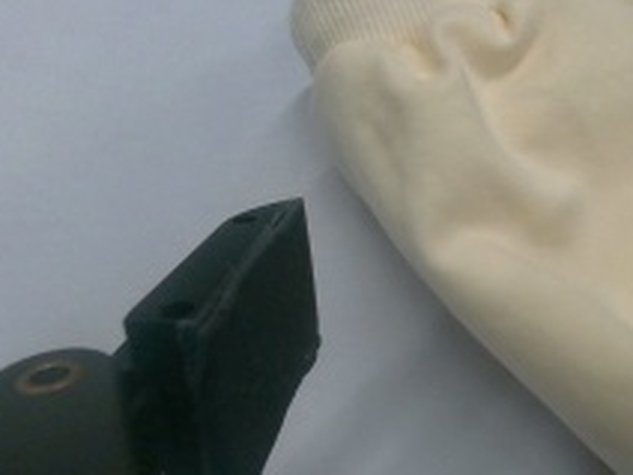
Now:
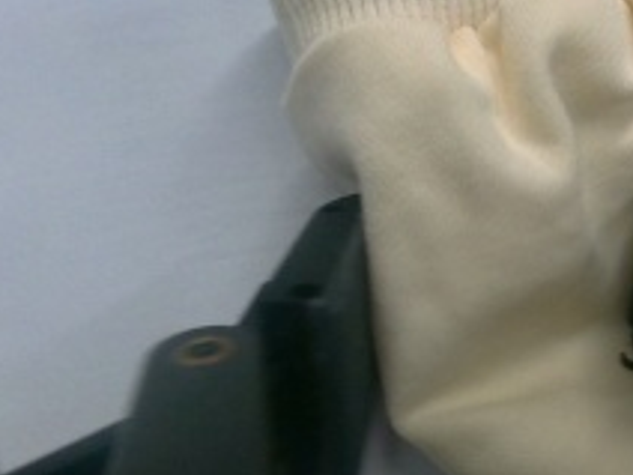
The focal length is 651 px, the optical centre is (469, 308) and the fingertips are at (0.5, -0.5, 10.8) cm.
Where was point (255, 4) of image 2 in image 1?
[298, 69]
